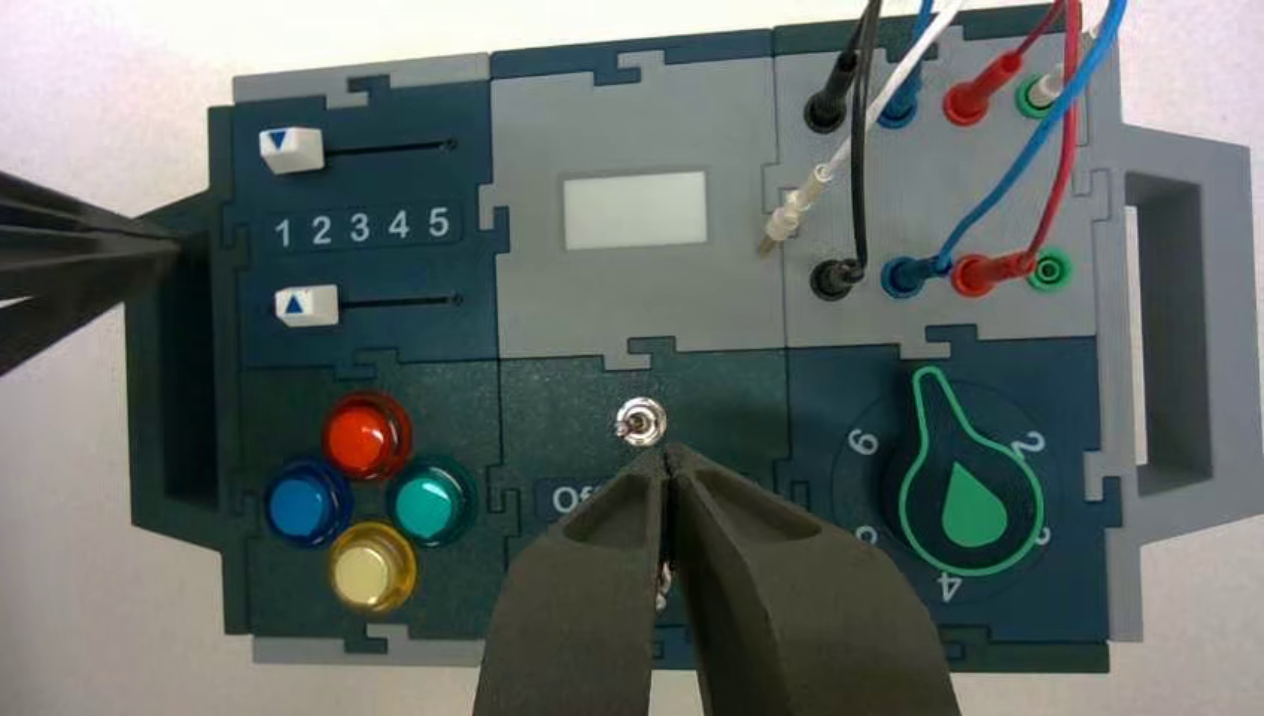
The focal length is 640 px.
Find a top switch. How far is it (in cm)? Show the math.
Pixel: (638, 422)
Endpoints: (614, 422), (667, 422)
Apparent size = 667 - 614 = 53 px
Physical size ≈ 1.8 cm
Depth = focal length * physical size / apparent size = 640 * 1.8 / 53 = 21.7 cm
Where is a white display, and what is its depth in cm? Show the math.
Pixel: (635, 211)
Endpoints: (564, 214), (706, 207)
Apparent size = sqrt((706 - 564)^2 + (214 - 207)^2) = 142 px
Physical size ≈ 5.1 cm
Depth = focal length * physical size / apparent size = 640 * 5.1 / 142 = 23.0 cm
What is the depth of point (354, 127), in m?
0.24
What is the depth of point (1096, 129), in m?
0.21
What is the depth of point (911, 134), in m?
0.21
